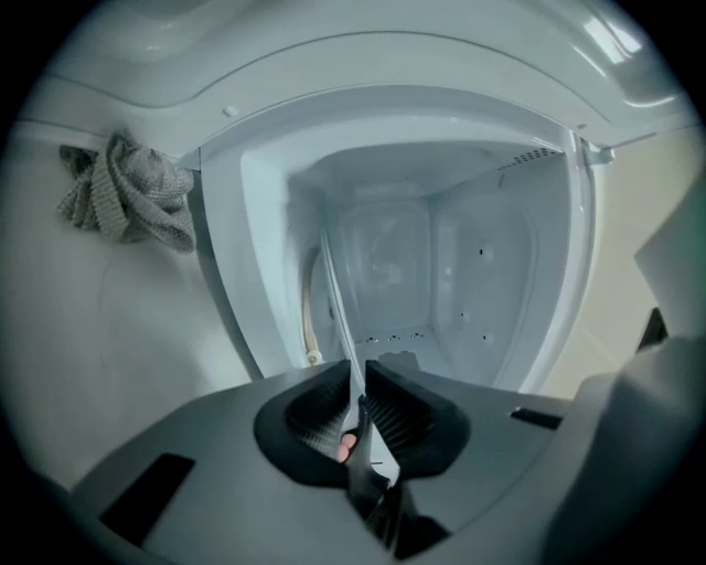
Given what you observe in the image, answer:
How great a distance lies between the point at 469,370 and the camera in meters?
0.21

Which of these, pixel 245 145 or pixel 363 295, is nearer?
pixel 245 145

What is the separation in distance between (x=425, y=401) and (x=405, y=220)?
0.932ft

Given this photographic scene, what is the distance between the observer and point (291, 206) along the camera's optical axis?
110 millimetres

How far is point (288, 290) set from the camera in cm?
10.4

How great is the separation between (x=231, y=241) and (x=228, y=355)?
3.13 inches

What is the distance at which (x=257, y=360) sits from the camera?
0.09 m

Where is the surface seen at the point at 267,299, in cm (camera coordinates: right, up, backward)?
(-4.5, -0.9, -8.0)

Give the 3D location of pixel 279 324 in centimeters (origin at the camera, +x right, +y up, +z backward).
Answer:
(-4.2, -2.4, -8.8)

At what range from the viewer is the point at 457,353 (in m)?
0.25

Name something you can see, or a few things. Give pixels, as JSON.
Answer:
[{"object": "grey cloth", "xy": [127, 193]}, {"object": "glass turntable plate", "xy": [337, 299]}]

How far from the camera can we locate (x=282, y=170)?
8.2cm

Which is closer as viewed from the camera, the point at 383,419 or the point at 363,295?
the point at 383,419

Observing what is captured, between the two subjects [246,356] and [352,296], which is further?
[352,296]

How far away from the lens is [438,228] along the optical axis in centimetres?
26.0

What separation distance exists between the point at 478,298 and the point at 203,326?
0.936 ft

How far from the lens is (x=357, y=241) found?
30.0 centimetres

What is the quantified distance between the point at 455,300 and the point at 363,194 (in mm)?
230
